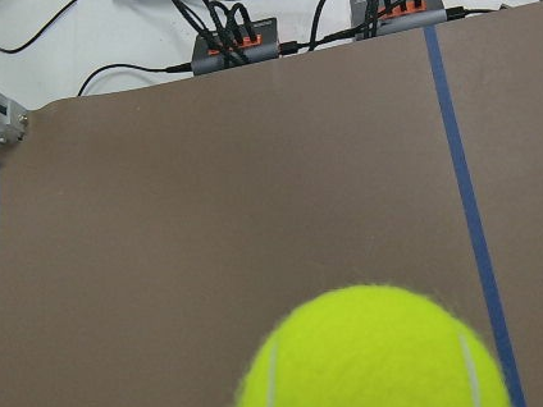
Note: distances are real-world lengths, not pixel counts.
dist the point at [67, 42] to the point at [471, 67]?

Looks like 48.8 cm.

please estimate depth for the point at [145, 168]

Depth: 51.5 cm.

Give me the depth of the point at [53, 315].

About 49.7 cm from the camera.

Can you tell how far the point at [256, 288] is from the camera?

I'd estimate 45.8 cm.

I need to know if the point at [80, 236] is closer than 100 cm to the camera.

Yes

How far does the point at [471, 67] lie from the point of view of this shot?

The point at [471, 67] sits about 46.4 cm away.

